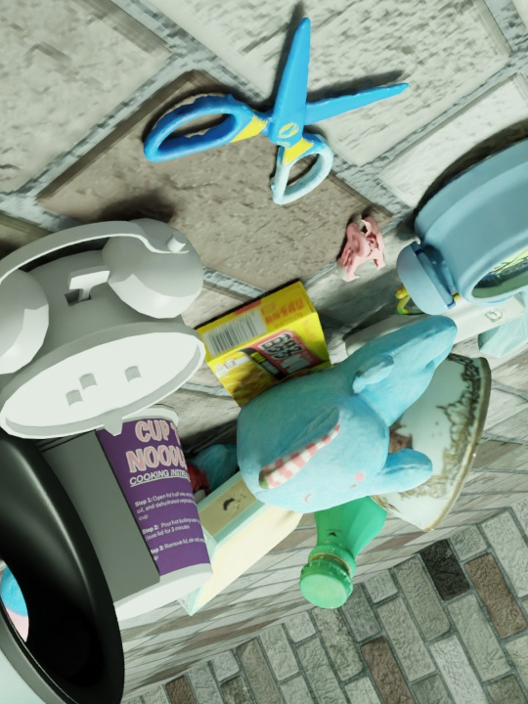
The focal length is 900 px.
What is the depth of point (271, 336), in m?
0.61
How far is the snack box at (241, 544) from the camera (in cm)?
80.4
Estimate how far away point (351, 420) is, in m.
0.56
